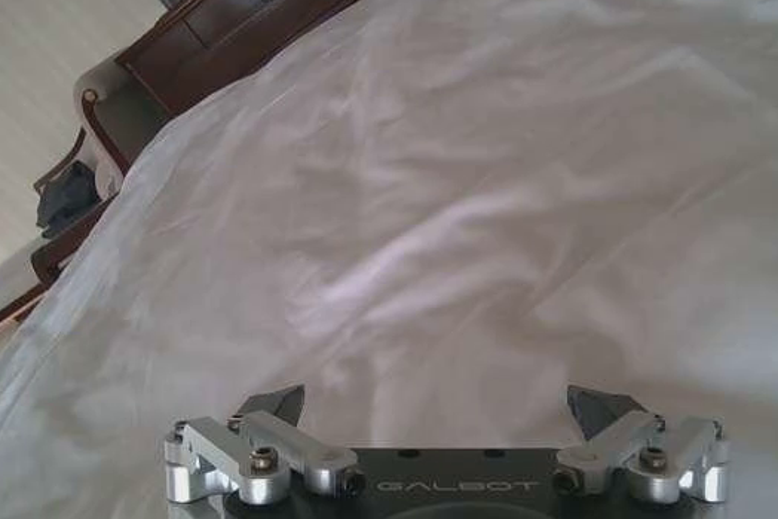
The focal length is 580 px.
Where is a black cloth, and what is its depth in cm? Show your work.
Location: (67, 197)
Edges: (38, 220), (94, 176)
Span in pixels = sqrt((94 - 38)**2 + (220 - 176)**2) = 71 px
Physical span ~ 38.7 cm
Distance from the camera = focal length * physical span / span in pixels = 580 * 38.7 / 71 = 316.1 cm
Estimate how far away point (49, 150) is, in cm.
345.5
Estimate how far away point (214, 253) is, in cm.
57.9
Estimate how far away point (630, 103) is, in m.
0.364
